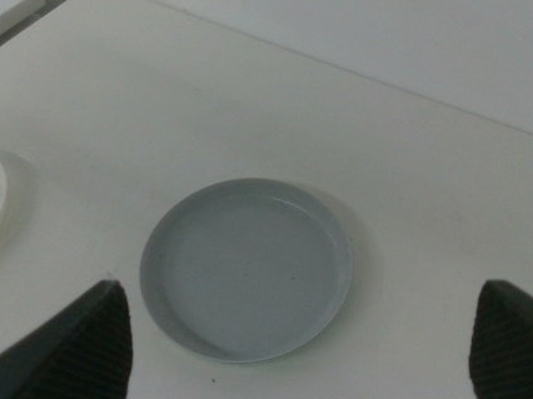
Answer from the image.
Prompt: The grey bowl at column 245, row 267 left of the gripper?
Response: Yep

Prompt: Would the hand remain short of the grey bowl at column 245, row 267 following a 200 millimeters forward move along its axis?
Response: Yep

